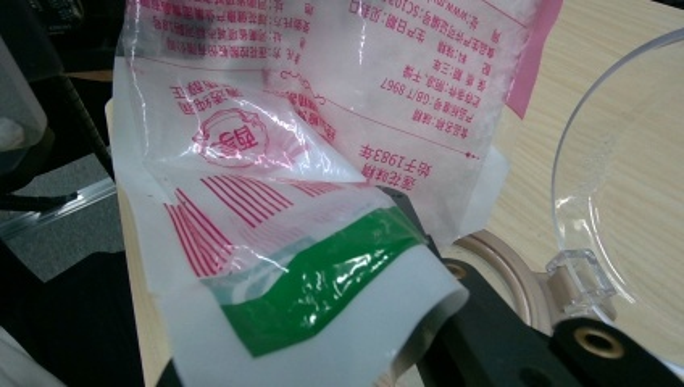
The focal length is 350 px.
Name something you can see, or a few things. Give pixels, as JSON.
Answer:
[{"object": "open clear lid", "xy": [621, 194]}]

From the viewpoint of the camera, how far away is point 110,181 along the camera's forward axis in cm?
131.3

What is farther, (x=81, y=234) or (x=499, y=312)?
(x=81, y=234)

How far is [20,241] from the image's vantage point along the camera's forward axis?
1195mm

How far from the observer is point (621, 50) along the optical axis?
34.8 cm

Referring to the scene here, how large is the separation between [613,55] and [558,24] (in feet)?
0.24

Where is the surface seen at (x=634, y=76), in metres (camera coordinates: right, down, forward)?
(0.271, -0.108, 0.322)

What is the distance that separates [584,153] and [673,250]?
90 mm

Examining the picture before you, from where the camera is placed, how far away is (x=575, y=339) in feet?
0.20

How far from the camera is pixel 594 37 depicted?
36.7 cm

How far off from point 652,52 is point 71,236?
1.50m

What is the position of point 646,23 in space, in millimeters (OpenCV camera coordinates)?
(322, -180, 369)

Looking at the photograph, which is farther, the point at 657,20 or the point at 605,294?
the point at 657,20

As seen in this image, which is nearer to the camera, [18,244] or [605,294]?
[605,294]

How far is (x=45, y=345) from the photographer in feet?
1.05

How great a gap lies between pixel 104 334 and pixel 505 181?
0.39m

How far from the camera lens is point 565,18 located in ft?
1.30

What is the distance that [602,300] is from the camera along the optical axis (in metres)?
0.20
